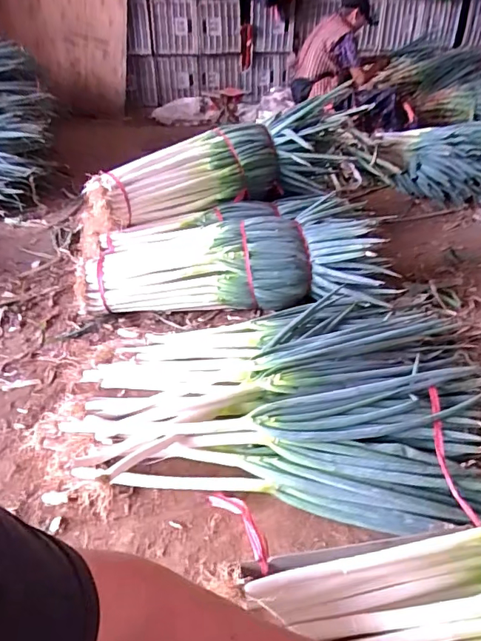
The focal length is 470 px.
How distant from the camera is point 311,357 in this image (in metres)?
1.049

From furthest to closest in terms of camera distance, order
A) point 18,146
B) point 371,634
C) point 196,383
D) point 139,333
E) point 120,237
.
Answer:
1. point 18,146
2. point 120,237
3. point 139,333
4. point 196,383
5. point 371,634

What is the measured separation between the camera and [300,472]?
882 millimetres

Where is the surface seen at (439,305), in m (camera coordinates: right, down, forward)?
(0.609, -0.046, 1.455)

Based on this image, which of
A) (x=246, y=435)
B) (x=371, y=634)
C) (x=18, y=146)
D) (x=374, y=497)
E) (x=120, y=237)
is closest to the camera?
(x=371, y=634)

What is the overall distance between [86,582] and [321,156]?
1688 millimetres

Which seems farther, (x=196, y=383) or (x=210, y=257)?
(x=210, y=257)

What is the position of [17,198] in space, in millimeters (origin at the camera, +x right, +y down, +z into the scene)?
(-1084, -591, 2307)

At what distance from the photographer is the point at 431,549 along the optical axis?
2.094ft

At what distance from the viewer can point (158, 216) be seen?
65.39 inches

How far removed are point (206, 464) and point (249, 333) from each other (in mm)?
417

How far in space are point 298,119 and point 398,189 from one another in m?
1.033

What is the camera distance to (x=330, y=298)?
1345mm

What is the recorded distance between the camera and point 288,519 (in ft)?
2.797

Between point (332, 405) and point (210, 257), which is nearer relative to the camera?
point (332, 405)

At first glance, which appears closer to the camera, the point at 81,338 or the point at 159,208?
the point at 81,338

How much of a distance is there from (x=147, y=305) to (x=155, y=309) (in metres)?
0.028

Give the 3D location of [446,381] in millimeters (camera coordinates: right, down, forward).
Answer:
(442, 131, 1018)

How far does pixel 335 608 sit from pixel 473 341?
90.9cm

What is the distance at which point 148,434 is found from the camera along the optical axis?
930 mm

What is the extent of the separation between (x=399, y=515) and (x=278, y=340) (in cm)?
52.9

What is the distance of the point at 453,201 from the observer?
7.730 ft

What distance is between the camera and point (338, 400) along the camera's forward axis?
0.965 meters
